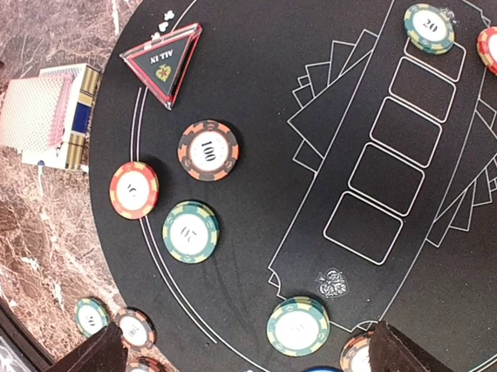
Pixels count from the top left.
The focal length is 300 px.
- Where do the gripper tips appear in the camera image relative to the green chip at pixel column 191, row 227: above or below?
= below
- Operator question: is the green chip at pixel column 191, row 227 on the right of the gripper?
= no
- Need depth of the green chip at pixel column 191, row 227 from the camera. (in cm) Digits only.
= 19.7
